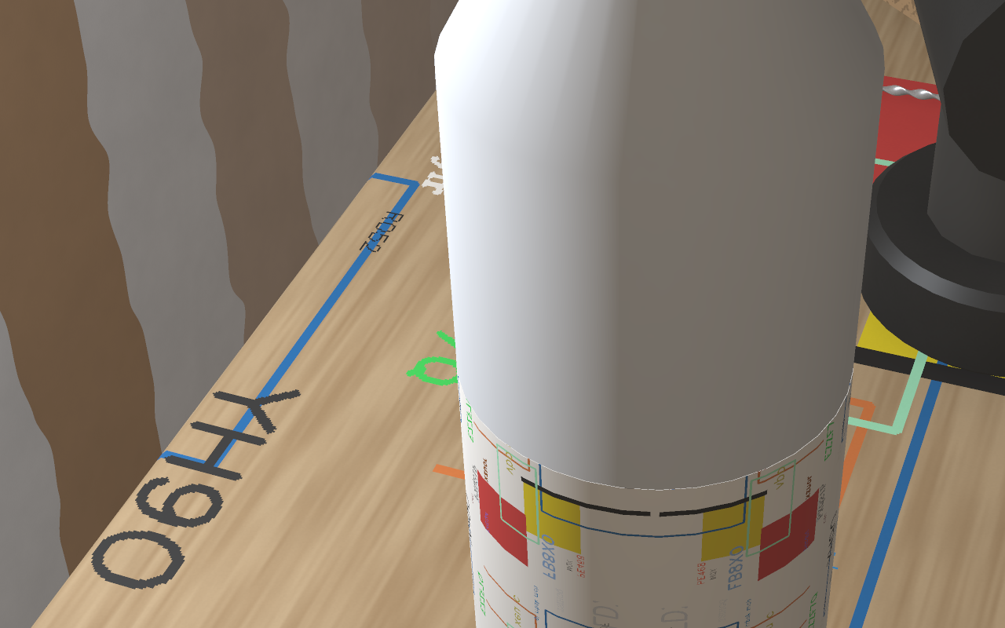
| distance camera to pixel (770, 546) (centimetres) | 41 |
| pixel (837, 576) range from camera (centimetres) | 57 |
| larger camera distance pixel (928, 107) or pixel (562, 24) | pixel (928, 107) |
| camera-to-pixel (93, 345) distance (centimetres) | 114 |
| distance from camera to pixel (543, 162) (centimetres) | 34 |
| pixel (653, 87) depth value (centimetres) | 33 |
| Distance (pixel (653, 87), pixel (770, 546)) (centimetres) | 12 |
